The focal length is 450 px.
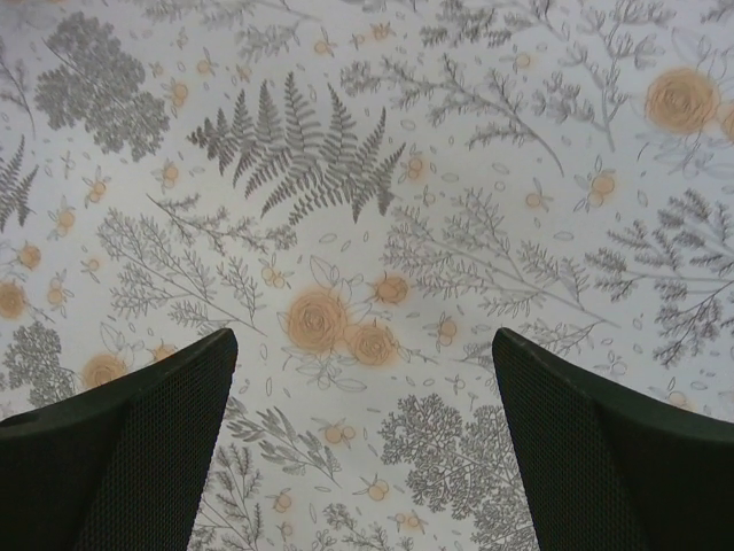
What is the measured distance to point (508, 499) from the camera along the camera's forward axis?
0.286 m

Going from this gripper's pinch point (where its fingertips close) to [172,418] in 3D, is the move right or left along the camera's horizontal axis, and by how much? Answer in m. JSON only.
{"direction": "left", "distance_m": 0.043}

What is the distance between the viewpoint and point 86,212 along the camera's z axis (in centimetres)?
33.9

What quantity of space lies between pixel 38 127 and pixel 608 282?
16.86 inches

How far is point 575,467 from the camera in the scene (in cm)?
9.0

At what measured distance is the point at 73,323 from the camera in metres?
0.341

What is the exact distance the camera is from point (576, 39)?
280 millimetres

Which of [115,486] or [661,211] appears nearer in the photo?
[115,486]

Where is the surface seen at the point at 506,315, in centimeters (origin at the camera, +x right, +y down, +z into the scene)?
(8.8, 2.2, 28.6)

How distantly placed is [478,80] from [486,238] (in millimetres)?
102

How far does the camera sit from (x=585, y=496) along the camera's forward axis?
8.6 cm

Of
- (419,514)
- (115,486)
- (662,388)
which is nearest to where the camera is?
(115,486)

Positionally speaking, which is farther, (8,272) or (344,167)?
(8,272)

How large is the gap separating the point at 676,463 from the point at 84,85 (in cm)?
41.8

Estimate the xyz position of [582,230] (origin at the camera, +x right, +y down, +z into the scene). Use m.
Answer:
(0.133, -0.031, 0.279)

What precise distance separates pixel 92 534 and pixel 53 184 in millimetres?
354

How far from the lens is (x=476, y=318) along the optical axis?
0.290 metres

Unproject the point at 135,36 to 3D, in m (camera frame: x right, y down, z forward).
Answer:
(-0.173, -0.182, 0.332)

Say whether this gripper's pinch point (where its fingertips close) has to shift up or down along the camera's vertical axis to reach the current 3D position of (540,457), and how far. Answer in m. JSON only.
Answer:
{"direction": "down", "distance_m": 0.024}

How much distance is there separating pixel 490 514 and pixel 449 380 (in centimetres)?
9.0

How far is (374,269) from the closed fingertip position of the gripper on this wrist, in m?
0.154

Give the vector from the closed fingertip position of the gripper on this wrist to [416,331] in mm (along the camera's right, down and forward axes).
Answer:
(34, 14, 147)

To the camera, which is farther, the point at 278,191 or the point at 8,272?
the point at 8,272

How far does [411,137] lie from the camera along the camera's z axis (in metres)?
0.297

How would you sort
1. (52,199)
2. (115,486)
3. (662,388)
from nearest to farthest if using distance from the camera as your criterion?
1. (115,486)
2. (662,388)
3. (52,199)

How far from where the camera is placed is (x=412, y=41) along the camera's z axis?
0.975 ft

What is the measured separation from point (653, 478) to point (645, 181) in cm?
25.9
